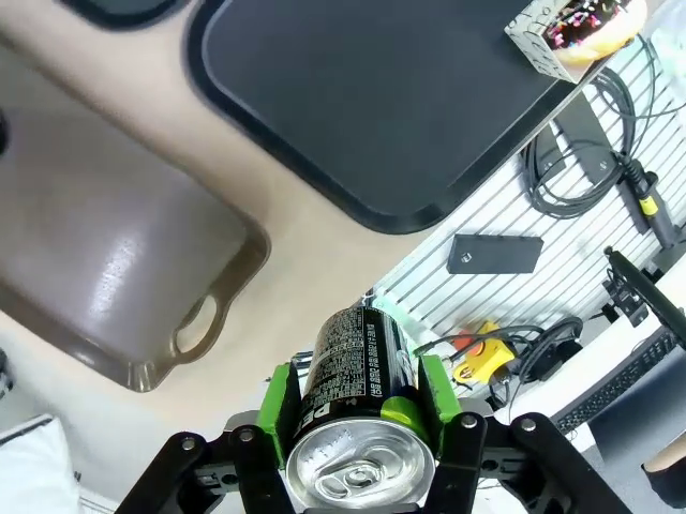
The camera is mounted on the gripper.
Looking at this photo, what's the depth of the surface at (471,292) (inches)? 23.7 in.
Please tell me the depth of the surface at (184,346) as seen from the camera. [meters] 0.391 m.
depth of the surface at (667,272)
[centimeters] 59.3 cm.
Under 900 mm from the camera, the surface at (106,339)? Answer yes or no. Yes.
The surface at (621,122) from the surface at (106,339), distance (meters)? 0.763 m.
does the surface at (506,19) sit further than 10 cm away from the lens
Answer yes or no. Yes.
